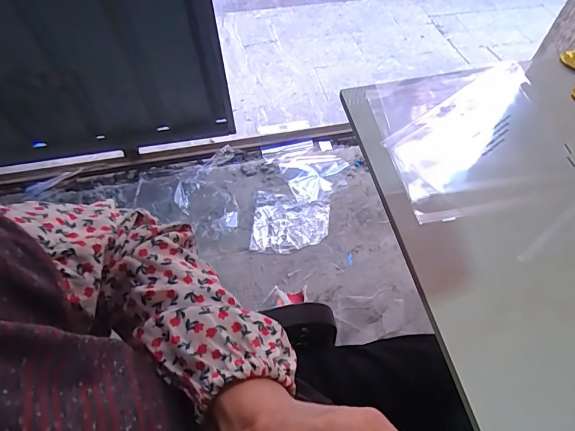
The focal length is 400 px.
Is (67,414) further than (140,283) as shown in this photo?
No

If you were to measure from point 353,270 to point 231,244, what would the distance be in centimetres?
40.3

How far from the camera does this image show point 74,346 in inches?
9.02

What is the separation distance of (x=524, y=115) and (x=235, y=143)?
1216mm

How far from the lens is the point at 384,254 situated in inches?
51.00

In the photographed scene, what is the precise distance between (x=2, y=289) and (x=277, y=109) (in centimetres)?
170.5

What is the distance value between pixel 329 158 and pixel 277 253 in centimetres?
48.4

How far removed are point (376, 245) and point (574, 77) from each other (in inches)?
33.81

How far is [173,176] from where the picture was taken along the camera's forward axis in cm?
150.9

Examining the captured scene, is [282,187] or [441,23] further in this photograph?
[441,23]

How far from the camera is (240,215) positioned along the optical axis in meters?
1.396

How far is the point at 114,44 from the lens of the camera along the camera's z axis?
1.042m

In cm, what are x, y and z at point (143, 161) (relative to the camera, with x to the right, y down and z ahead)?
(-52.8, -19.7, 150.4)

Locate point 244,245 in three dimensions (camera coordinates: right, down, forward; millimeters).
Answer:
(-137, 98, 1318)

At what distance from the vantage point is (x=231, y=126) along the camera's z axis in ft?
4.985

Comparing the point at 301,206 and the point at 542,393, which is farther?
the point at 301,206

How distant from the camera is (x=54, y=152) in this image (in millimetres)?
1413

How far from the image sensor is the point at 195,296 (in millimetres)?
294

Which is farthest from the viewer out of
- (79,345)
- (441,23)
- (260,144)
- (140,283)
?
(441,23)

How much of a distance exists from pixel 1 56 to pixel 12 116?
0.248 meters

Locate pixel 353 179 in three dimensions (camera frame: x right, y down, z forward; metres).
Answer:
(0.249, -0.136, 1.477)

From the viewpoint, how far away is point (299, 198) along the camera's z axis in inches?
56.29

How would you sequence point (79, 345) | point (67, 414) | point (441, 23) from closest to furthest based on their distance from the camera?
1. point (67, 414)
2. point (79, 345)
3. point (441, 23)
